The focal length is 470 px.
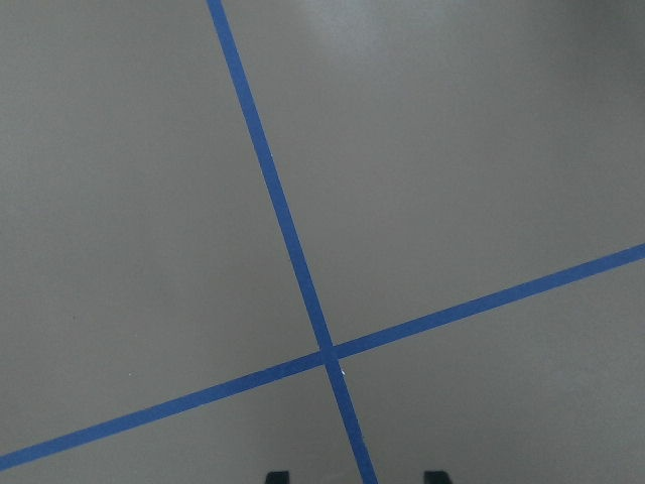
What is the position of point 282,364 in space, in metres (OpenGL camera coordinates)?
(-0.029, -0.086, -0.335)

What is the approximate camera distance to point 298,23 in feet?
1.125

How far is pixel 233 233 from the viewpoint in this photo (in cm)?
33.8

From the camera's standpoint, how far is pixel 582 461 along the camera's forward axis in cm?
33.3

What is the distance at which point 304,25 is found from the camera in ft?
1.125

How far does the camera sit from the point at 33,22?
0.342m

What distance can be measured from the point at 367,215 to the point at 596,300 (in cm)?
17.6

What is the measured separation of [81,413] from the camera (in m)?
0.334

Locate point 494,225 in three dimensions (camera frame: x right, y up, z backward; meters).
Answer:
(0.124, 0.013, -0.339)

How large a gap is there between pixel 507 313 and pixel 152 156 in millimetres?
280

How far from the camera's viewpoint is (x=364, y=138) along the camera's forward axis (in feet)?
1.117

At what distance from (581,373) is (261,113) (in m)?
0.297

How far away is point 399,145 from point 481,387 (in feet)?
0.603

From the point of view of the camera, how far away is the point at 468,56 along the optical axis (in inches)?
13.48

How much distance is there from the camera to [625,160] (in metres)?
0.340

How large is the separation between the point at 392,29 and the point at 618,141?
0.605ft

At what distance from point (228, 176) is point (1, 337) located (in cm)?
20.0

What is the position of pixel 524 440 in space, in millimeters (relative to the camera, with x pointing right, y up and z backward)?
(145, -140, -334)
